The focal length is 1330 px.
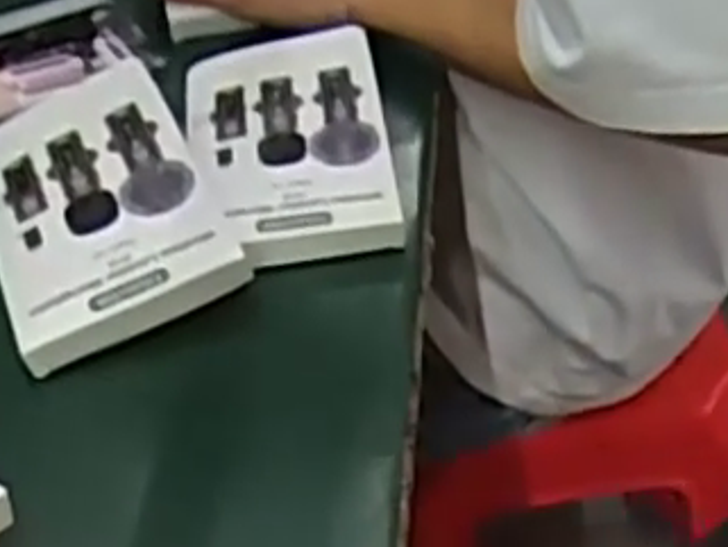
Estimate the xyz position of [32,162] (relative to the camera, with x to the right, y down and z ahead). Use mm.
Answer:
(-159, -54, 668)

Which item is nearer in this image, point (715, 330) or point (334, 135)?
point (334, 135)

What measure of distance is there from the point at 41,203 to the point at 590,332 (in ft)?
1.12

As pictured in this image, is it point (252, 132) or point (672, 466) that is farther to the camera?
point (672, 466)

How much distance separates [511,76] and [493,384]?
0.774ft

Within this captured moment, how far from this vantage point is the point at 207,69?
0.74 m

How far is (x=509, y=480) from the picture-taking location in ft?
3.08

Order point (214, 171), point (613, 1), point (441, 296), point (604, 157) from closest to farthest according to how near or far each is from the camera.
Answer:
point (613, 1)
point (214, 171)
point (604, 157)
point (441, 296)

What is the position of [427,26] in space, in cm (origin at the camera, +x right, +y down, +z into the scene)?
(3.6, -13.4, 72.3)

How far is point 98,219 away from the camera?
63.3 cm

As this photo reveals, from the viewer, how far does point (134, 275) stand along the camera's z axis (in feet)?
1.95

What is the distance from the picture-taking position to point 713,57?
578 millimetres

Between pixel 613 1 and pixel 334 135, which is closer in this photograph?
pixel 613 1

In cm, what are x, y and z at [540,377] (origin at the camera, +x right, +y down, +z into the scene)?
(11.7, 6.9, 86.7)

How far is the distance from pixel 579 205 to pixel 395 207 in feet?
0.55

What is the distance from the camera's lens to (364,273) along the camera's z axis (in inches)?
25.78

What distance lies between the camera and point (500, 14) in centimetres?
69.1

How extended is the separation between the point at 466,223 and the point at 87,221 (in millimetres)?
281

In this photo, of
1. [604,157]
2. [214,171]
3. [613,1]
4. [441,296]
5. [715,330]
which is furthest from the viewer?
[715,330]

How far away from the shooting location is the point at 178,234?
610 mm

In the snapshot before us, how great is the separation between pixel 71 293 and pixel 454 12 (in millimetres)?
256

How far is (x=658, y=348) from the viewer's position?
0.85 metres

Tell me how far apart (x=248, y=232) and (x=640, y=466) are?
44.5 cm
